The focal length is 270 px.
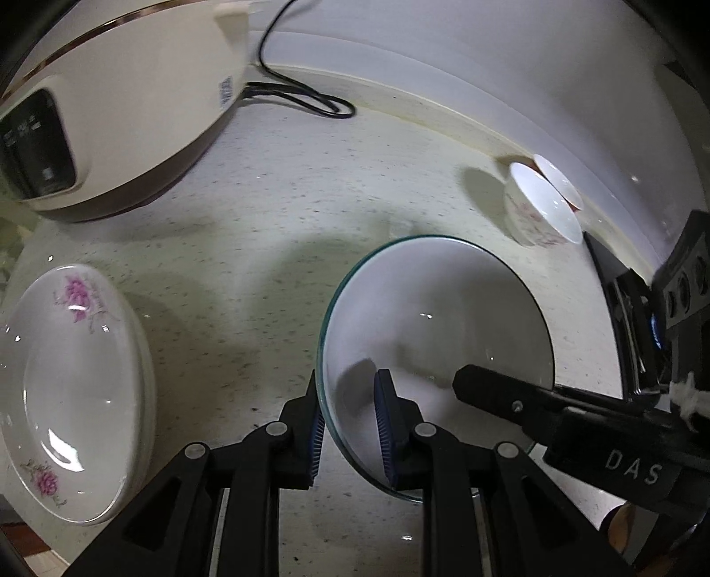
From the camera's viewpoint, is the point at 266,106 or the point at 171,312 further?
the point at 266,106

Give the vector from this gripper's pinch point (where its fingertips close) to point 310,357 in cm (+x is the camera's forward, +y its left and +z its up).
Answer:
(1.5, 2.2, 0.5)

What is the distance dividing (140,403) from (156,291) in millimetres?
79

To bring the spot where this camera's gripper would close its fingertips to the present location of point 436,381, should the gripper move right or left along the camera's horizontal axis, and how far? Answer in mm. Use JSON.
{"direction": "right", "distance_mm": 47}

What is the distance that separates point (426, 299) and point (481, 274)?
33 mm

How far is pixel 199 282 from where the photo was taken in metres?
0.148

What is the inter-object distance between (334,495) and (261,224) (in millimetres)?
175

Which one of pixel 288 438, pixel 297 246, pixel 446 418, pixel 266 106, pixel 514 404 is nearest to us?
pixel 288 438

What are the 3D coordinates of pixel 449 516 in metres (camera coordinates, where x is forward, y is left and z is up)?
(0.043, -0.021, -0.047)

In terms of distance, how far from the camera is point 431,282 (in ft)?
0.454

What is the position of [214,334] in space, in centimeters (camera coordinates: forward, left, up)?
(13.8, 7.6, -1.7)

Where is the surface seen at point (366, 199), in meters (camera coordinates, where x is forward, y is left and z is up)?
(0.212, -0.012, 0.084)

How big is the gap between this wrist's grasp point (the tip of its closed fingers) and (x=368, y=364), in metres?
0.010

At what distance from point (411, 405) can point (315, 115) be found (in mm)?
314

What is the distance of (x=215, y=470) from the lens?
61 mm

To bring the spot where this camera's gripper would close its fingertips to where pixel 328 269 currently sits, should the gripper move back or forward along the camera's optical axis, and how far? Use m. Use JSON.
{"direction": "forward", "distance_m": 0.044}

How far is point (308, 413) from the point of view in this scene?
0.085m

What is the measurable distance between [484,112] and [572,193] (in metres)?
0.182

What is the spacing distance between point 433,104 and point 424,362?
0.338m

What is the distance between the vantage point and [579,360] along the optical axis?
0.691 feet

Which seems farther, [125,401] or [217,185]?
[217,185]

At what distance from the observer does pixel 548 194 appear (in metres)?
0.245

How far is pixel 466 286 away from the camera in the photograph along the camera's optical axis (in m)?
0.135

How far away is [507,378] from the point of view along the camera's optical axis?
4.09 inches

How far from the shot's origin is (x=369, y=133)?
0.871 ft

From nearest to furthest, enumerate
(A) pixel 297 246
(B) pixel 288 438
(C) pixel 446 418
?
(B) pixel 288 438 < (C) pixel 446 418 < (A) pixel 297 246

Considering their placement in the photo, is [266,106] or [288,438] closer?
[288,438]
